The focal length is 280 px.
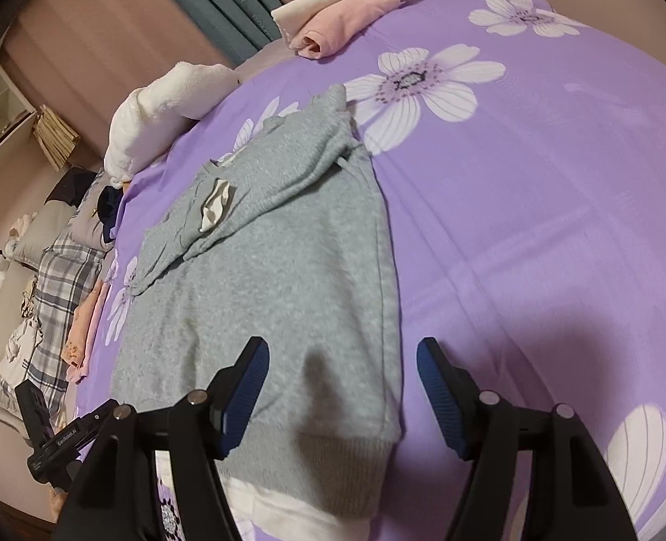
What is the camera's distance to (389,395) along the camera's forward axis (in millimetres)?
121

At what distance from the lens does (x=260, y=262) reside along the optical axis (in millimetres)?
228

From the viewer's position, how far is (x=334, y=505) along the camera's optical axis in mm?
96

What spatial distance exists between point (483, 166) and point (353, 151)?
4.41 inches

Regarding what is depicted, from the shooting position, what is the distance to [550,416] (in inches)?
2.26

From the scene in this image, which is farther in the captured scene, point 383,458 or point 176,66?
point 176,66

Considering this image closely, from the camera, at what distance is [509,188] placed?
0.466 ft

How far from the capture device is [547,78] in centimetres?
16.5

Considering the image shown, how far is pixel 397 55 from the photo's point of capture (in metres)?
0.329

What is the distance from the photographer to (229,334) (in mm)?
205

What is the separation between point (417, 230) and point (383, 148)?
0.104 meters

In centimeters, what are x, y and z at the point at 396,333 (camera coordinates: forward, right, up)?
(13.6, 3.2, -3.2)

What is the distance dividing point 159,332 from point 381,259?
0.264 m

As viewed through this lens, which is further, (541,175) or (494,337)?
(541,175)

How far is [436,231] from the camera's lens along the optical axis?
15.5 centimetres

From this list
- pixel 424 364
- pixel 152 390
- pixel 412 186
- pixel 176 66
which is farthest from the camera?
pixel 176 66

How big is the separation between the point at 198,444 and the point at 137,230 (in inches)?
28.34

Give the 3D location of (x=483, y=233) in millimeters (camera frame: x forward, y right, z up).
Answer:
(138, 84, 21)

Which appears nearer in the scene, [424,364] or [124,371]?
[424,364]

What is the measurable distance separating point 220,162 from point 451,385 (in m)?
0.540

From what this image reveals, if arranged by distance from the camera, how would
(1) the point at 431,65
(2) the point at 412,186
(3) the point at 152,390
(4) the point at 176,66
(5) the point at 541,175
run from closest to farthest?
(5) the point at 541,175, (2) the point at 412,186, (3) the point at 152,390, (1) the point at 431,65, (4) the point at 176,66

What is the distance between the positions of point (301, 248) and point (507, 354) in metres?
0.152

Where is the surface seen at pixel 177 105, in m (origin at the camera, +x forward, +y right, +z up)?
(0.464, -0.347, 0.360)
